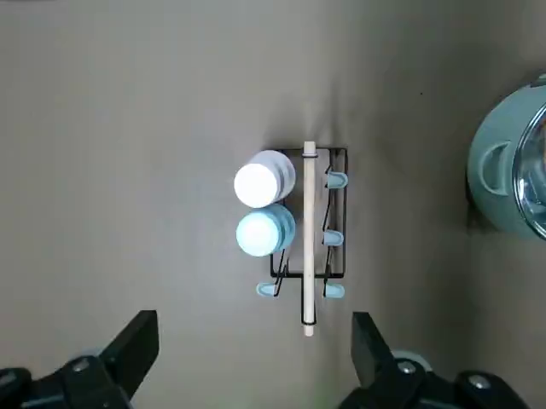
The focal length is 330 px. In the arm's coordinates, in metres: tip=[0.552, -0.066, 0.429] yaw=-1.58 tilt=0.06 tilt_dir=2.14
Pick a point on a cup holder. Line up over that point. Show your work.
Cup holder: pixel (310, 239)
Spot straight below the gripper: (283, 208)
Error right in the picture ~ 0.036 m
Error up in the picture ~ -0.028 m
Picture right, in the arm's axes = (cos(yaw), sin(yaw)) = (cos(-1.58), sin(-1.58)) = (-0.009, -1.000)
Picture up, in the arm's axes = (-sin(yaw), cos(yaw)) = (1.000, -0.009)
Move = error right * picture right + error up * picture up = 0.036 * (-0.009, -1.000) + (-0.028) * (1.000, -0.009) = (-0.028, -0.036) m
Target = tip + move = (0.552, -0.066) + (-0.028, -0.036) = (0.524, -0.102) m
Length of the move = sqrt((-0.028)**2 + (-0.036)**2) = 0.046 m
Lined up before moving (within 0.02 m)? 0.046 >= 0.02, so no
